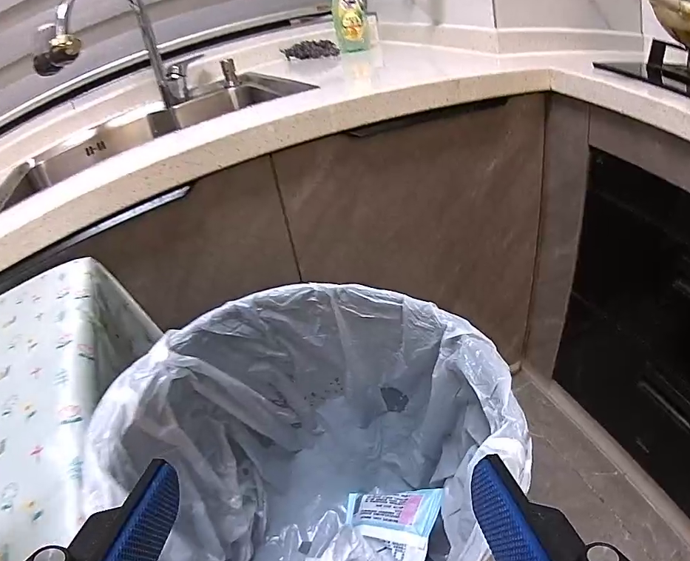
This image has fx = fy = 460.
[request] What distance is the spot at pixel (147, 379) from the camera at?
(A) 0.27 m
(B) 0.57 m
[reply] (A)
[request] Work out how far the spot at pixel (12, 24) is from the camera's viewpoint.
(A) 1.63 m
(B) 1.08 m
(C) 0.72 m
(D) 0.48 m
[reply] (C)
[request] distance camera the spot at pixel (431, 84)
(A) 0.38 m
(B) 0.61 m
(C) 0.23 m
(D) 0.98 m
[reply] (B)
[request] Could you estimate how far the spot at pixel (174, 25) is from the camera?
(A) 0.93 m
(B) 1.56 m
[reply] (A)
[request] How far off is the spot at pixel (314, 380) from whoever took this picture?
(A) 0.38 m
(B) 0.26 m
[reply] (A)
